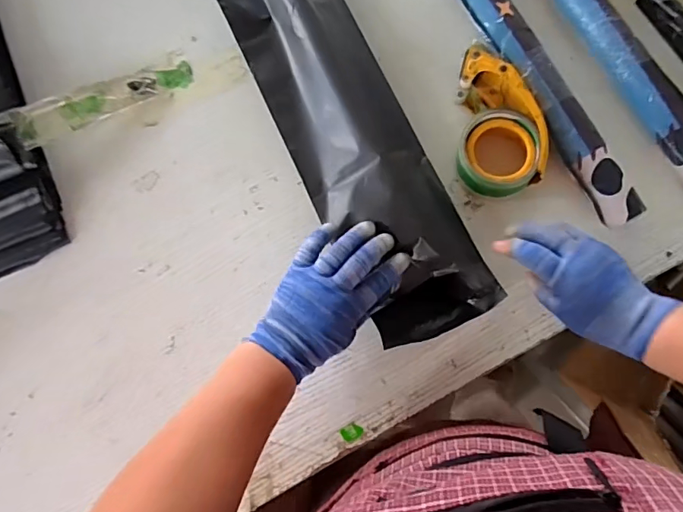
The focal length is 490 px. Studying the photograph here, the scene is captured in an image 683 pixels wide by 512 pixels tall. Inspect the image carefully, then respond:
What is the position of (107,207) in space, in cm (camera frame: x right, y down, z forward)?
(-25.6, -5.4, 57.4)

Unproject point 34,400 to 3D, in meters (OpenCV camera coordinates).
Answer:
(-0.327, 0.156, 0.568)

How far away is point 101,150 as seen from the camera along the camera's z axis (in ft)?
1.877

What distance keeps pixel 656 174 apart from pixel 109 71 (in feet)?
2.010

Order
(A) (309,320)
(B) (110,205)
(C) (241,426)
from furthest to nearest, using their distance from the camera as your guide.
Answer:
(B) (110,205), (A) (309,320), (C) (241,426)

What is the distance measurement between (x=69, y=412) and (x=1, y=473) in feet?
0.300

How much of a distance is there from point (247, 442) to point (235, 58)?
0.409 meters

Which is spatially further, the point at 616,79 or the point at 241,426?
the point at 616,79

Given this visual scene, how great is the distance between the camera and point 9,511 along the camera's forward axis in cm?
55.7

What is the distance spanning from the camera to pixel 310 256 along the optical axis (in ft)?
1.555

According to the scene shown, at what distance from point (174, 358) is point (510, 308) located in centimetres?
36.9

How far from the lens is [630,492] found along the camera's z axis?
239 millimetres

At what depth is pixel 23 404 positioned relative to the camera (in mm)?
567

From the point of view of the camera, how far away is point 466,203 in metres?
0.528

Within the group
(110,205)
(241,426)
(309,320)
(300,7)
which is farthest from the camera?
(110,205)

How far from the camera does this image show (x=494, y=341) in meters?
0.512

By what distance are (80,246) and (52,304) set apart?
0.069m

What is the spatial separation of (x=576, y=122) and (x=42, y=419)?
64.9cm

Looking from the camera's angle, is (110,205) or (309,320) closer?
(309,320)

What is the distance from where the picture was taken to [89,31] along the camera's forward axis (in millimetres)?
580

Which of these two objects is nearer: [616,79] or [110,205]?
[616,79]

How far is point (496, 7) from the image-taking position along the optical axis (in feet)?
1.635

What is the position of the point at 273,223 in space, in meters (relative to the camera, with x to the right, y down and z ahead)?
(-0.073, -0.036, 0.555)
